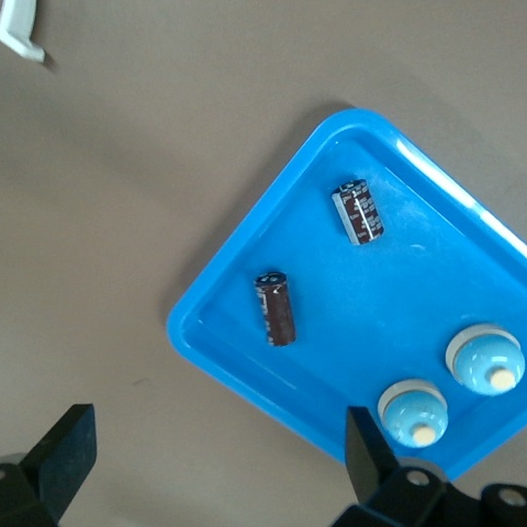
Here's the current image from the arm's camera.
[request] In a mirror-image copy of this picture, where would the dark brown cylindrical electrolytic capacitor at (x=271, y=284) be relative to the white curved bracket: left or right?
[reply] left
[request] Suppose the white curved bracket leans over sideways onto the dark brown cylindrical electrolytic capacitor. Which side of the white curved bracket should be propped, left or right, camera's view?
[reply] right
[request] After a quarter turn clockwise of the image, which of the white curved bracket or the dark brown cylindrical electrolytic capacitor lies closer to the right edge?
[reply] the white curved bracket
